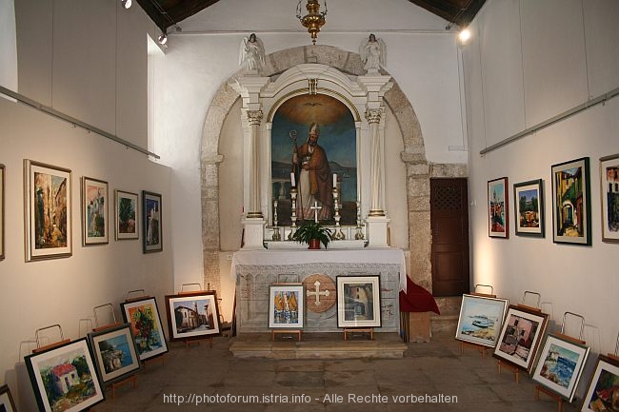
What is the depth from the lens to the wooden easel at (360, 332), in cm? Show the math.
Edges: (343, 334), (373, 333)
True span parallel to the image plane ≈ 40.0 cm
Apparent span = √((373 − 343)² + (334 − 333)²) = 30 px
Focal length ≈ 520 px
Depth = focal length × true span / apparent span = 520 × 40.0 / 30 = 693.3 cm
